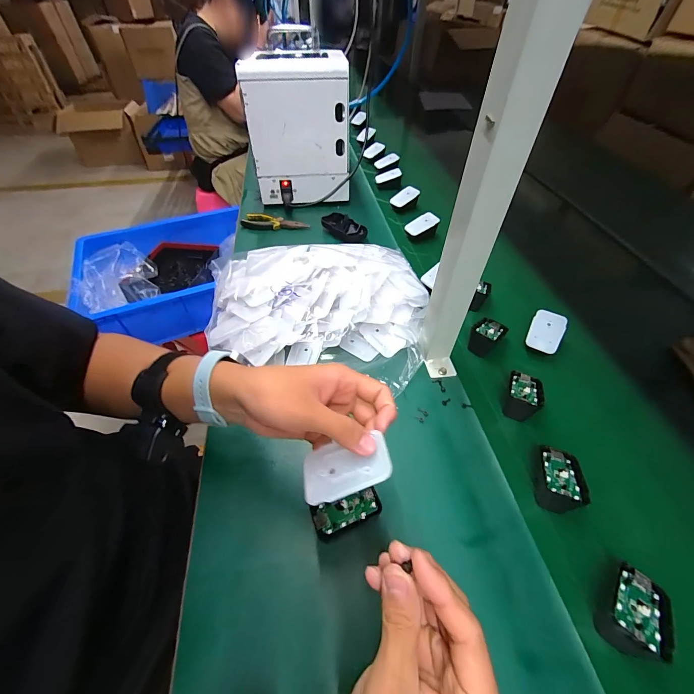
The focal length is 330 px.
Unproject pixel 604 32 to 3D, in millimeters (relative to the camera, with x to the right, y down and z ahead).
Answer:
(1080, -1318, 1365)

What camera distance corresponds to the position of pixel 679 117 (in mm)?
1223

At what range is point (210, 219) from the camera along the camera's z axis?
1.034 metres

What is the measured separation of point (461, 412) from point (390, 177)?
720 mm

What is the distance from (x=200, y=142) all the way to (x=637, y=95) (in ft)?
5.565

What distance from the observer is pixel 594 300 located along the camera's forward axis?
0.863 meters

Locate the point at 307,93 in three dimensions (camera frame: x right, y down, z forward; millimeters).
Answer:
(-78, -503, 640)

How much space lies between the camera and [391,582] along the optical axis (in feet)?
0.640

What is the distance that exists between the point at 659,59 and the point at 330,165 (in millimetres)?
1331

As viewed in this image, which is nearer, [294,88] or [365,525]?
[365,525]

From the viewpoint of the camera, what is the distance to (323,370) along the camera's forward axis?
0.904 ft

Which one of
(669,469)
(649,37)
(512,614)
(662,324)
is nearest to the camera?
(512,614)

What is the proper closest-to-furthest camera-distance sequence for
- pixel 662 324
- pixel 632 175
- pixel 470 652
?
pixel 470 652, pixel 662 324, pixel 632 175

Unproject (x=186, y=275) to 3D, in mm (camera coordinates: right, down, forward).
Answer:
(-499, -225, 1009)

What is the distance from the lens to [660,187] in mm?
953

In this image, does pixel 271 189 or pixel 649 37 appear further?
pixel 649 37

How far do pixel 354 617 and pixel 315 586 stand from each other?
4.7cm

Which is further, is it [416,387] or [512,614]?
[416,387]

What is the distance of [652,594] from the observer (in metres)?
0.305

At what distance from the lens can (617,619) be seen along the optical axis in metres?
0.281

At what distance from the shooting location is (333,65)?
2.041ft

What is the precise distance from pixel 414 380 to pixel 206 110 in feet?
4.419

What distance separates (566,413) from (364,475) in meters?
0.425
